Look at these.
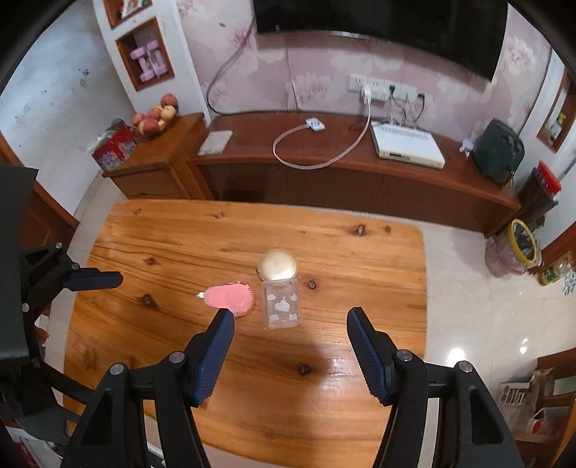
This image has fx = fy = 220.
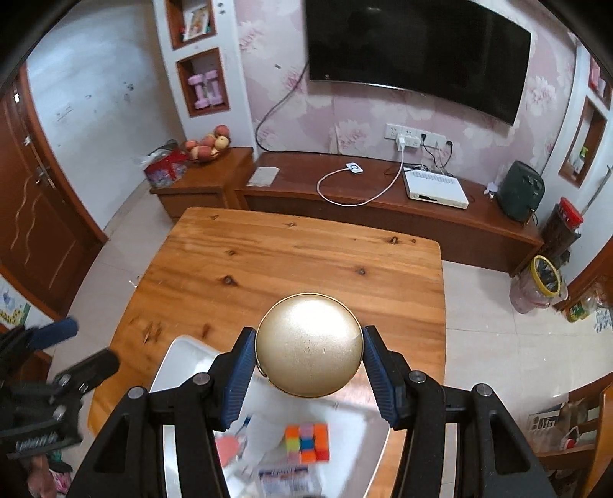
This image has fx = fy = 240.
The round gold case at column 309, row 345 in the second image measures 2.0 inches across.
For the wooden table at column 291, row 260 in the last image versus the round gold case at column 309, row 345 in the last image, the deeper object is the wooden table.
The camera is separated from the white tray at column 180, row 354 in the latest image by 11.6 inches.
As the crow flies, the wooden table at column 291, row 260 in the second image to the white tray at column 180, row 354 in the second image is 10.4 inches.
